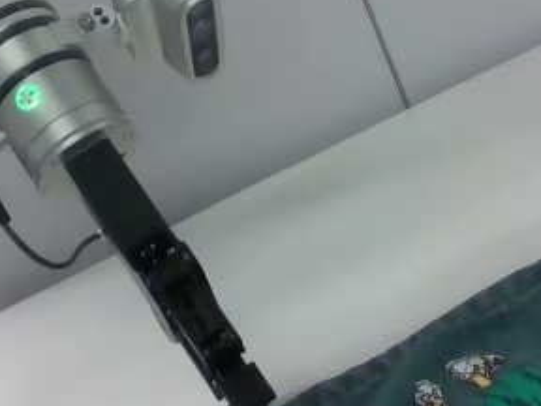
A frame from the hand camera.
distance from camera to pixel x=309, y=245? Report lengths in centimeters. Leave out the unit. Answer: 73.1
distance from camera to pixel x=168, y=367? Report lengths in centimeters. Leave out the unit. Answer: 64.8
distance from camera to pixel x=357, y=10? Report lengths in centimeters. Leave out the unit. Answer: 88.5
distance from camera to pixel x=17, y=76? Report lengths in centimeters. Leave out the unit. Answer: 50.4
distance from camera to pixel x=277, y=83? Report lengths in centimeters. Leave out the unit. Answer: 88.4
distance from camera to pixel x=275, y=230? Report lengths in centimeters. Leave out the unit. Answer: 77.8
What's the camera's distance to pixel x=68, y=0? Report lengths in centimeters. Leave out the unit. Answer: 82.2
